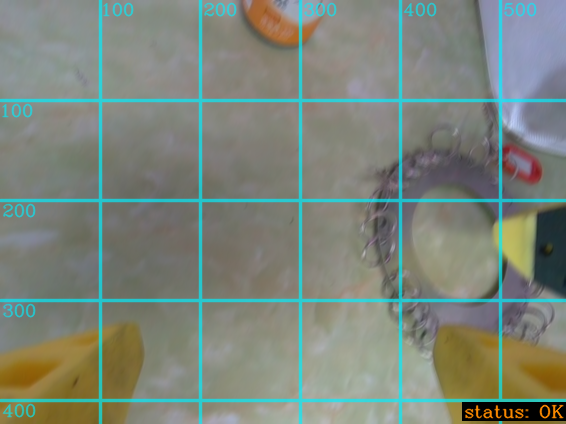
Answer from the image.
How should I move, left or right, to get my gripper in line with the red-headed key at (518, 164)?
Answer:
right
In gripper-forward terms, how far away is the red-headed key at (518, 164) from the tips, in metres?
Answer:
0.208
